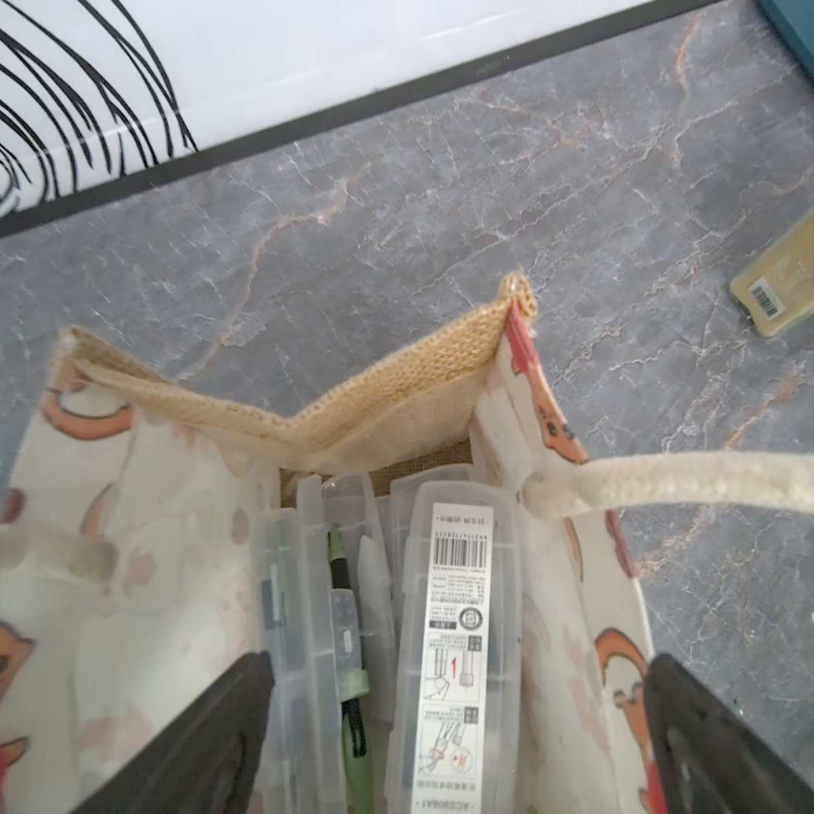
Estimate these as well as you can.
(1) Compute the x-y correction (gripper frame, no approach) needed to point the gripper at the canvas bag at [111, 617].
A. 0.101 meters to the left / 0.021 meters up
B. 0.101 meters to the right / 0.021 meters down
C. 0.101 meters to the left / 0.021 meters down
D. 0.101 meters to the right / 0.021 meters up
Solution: C
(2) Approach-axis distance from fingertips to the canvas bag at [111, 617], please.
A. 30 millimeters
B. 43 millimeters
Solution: A
